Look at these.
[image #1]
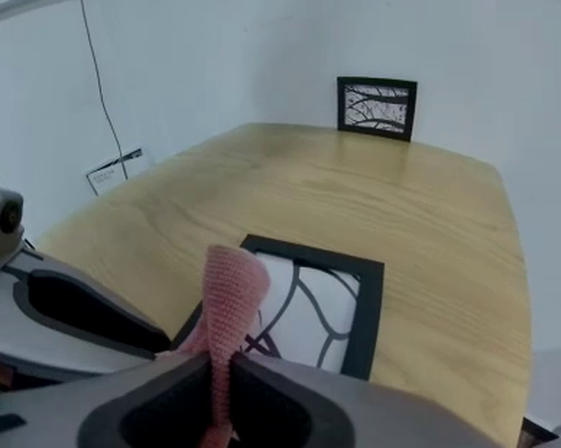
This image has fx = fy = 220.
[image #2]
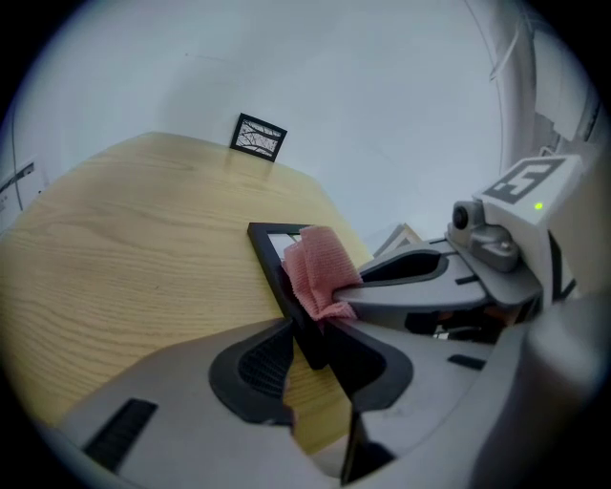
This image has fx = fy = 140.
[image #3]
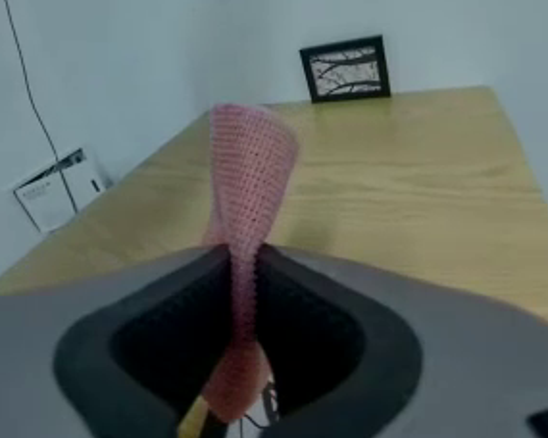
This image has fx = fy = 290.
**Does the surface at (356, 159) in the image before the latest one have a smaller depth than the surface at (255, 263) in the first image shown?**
no

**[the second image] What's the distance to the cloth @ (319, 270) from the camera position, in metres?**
0.107 m

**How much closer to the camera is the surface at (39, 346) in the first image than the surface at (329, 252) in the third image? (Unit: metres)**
0.236 m

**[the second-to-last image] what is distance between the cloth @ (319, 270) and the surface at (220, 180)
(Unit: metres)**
0.230 m

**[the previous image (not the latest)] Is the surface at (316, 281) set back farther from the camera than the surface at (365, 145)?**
no

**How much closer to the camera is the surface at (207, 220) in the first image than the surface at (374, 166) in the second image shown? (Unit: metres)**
0.320 m

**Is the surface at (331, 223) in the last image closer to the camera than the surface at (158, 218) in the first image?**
no

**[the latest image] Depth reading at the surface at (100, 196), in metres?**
0.457 m

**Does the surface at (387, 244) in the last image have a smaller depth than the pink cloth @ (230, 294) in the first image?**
no

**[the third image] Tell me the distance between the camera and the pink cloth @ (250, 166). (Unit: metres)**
0.108 m

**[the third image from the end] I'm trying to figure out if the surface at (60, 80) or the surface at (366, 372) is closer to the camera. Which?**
the surface at (366, 372)

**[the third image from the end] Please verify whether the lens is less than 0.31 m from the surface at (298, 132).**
no

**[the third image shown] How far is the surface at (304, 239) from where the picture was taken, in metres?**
0.293 m

